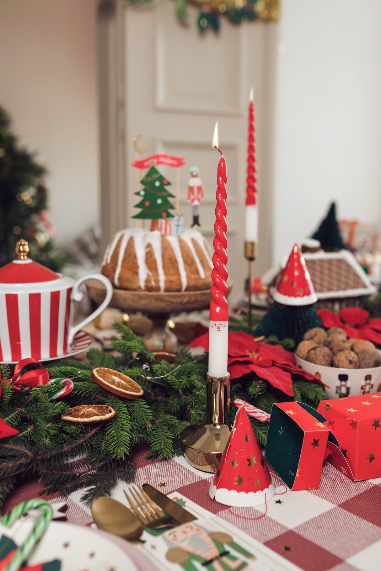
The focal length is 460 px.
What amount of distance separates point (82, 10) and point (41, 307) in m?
4.96

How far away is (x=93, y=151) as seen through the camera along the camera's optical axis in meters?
5.02

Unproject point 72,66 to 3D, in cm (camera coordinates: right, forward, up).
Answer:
(-122, 475, 227)

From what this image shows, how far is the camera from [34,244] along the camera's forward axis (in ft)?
10.2

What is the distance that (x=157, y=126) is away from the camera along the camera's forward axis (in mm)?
2482

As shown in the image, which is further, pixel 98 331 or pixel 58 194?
pixel 58 194

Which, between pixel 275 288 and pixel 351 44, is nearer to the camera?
pixel 275 288

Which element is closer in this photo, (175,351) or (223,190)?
(223,190)

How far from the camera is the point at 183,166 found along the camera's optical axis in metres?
2.61

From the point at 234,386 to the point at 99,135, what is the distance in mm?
2319

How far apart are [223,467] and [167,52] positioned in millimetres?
2447

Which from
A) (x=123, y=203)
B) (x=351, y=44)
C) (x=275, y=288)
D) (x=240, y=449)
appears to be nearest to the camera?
(x=240, y=449)

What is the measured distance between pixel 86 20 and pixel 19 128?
1380 millimetres

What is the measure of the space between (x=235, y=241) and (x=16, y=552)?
2.53 meters

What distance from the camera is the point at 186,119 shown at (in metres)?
2.55

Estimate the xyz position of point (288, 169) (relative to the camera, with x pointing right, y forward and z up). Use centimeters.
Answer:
(65, 305, 77)

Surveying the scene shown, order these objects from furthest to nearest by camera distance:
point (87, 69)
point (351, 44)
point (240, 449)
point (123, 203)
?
point (87, 69)
point (351, 44)
point (123, 203)
point (240, 449)

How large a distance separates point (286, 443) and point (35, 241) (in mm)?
2857

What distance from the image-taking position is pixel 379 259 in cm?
210

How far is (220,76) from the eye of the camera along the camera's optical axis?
103 inches

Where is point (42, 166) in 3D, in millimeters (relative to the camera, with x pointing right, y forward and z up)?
(-1060, 3275, 855)

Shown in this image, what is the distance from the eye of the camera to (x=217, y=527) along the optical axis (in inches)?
17.9

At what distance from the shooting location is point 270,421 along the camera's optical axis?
575 millimetres
